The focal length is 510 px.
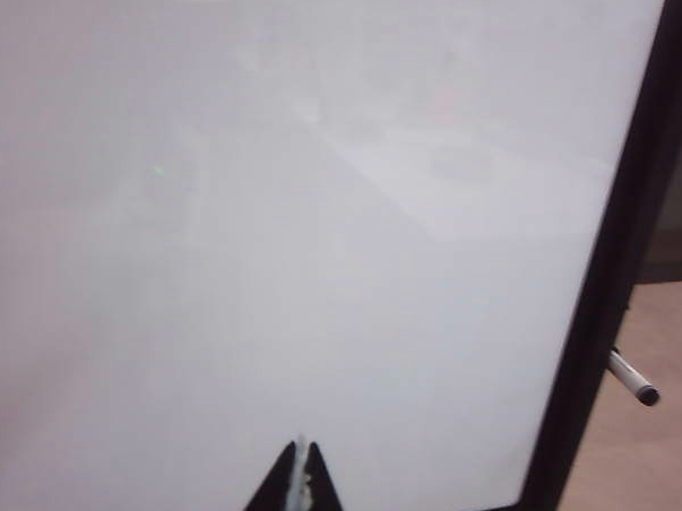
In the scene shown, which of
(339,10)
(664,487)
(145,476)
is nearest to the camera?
(339,10)

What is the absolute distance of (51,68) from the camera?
263 millimetres

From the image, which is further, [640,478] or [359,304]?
[640,478]

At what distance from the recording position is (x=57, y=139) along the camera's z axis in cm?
27.8

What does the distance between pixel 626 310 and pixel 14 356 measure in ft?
1.435

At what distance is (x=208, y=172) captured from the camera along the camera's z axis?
11.88 inches

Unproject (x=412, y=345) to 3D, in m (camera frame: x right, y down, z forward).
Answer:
(0.054, 0.068, 0.391)

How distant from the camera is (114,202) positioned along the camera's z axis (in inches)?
11.72

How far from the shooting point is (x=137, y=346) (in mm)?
339

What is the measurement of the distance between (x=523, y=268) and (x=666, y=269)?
2625 millimetres

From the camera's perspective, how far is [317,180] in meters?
0.318

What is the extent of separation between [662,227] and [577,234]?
2.487 meters

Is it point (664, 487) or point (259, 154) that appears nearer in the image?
point (259, 154)

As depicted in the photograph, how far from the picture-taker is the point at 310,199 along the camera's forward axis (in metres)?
0.322

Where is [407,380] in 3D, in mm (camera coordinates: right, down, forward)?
(52, 98, 405)

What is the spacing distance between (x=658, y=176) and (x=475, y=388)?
0.211 m

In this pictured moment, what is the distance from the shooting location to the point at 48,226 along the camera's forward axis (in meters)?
0.295
